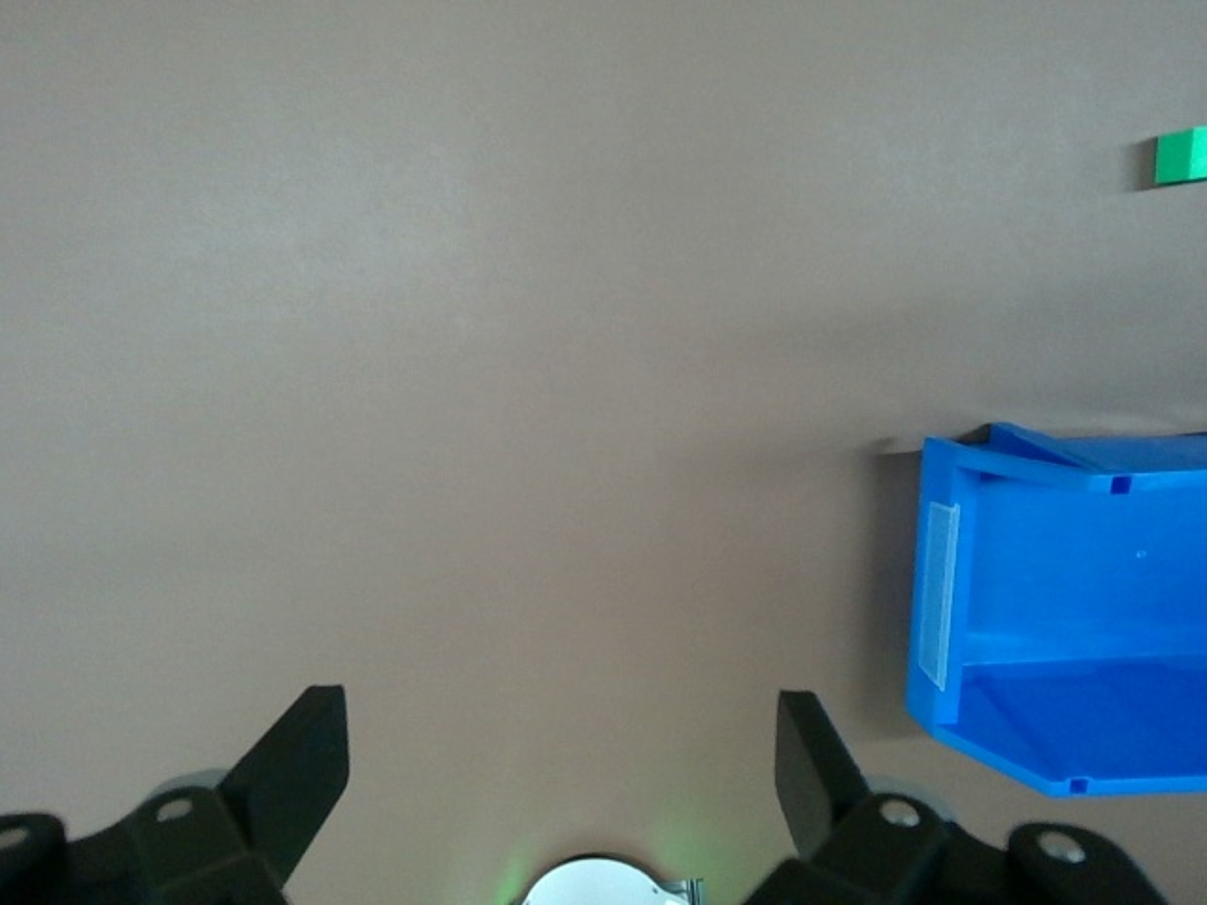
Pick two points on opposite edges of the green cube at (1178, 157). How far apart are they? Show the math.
Physical span ≈ 3.8 cm
Opposite edges: (1178, 131), (1178, 183)
Apparent span = 183 - 131 = 52 px
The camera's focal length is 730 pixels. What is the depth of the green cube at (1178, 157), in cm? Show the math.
Distance = focal length · physical span / apparent span = 730 · 3.8 / 52 = 53.3 cm
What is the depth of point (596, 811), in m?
0.687
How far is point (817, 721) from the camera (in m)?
0.135
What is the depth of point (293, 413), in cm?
59.9
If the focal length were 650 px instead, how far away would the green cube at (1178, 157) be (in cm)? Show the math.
Distance = focal length · physical span / apparent span = 650 · 3.8 / 52 = 47.5 cm
